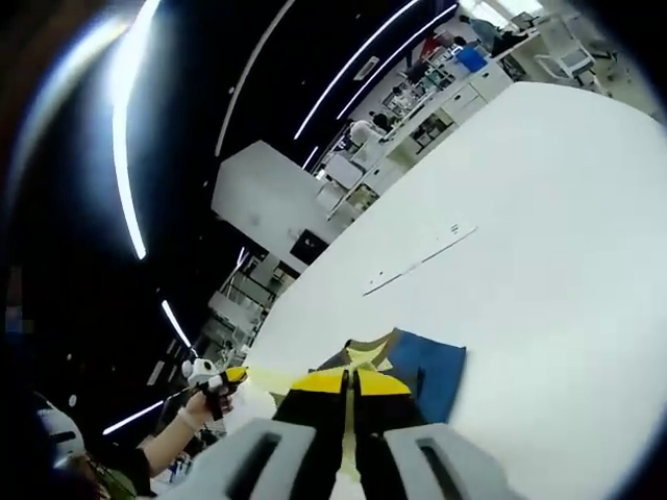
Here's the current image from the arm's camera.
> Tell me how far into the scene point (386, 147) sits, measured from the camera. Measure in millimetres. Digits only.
2137
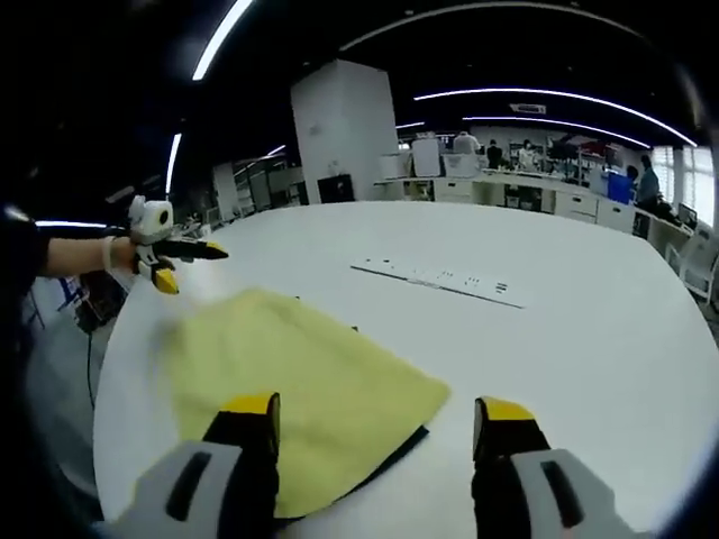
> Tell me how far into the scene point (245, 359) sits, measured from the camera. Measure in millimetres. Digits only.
223
